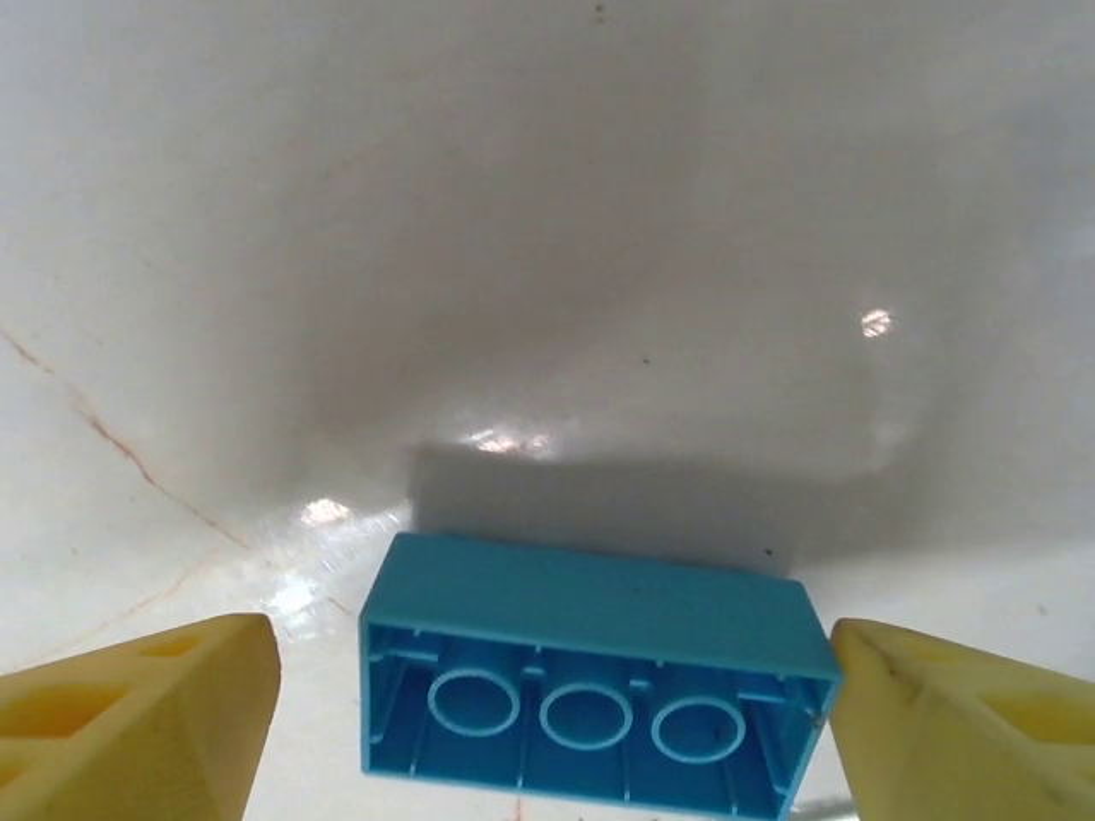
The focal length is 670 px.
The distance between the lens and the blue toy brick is 93 mm.
